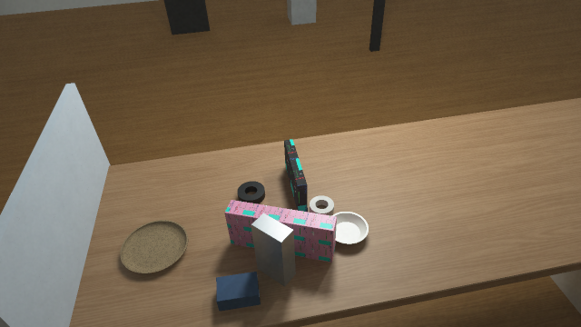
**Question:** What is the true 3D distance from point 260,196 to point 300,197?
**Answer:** 11.6 cm

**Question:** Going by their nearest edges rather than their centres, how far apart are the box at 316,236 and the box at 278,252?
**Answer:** 1.6 cm

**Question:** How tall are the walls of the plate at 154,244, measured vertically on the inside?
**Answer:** 1.3 cm

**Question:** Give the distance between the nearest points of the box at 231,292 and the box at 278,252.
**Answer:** 2.2 cm

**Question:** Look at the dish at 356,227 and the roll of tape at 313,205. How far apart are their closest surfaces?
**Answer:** 1.6 cm

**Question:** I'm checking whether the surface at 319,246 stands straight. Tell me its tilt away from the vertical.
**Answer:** 0°

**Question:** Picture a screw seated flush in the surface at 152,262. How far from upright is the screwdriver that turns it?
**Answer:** 0°

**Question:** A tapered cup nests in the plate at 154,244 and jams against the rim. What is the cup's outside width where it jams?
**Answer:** 14.4 cm

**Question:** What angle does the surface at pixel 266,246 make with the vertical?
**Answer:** 0°

